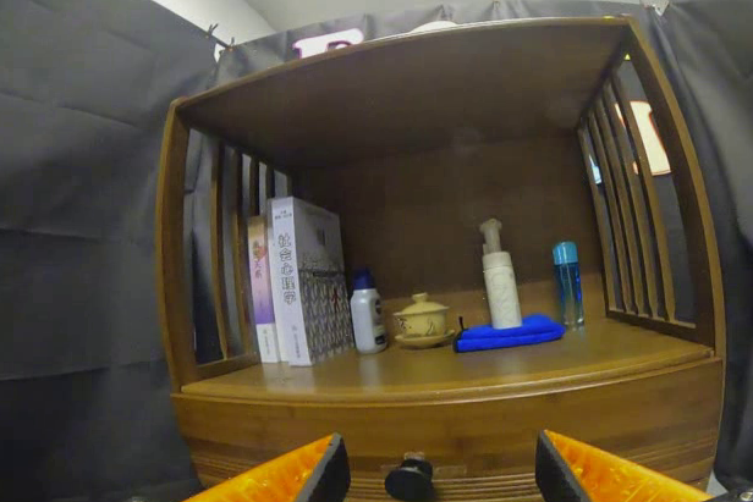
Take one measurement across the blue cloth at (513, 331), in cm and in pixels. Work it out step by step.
Actual size ≈ 13.1 cm
Edges: (459, 338), (562, 325)
Size in the image = √((562 - 459)² + (338 - 325)²) = 104 px
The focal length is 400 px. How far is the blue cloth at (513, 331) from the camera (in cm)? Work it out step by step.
Depth = focal length · actual size / size in the image = 400 · 13.1 / 104 = 50.4 cm
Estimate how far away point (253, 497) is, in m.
0.093
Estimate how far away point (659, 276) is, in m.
0.400
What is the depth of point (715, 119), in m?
0.911
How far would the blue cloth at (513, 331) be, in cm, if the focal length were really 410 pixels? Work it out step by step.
Depth = focal length · actual size / size in the image = 410 · 13.1 / 104 = 51.6 cm
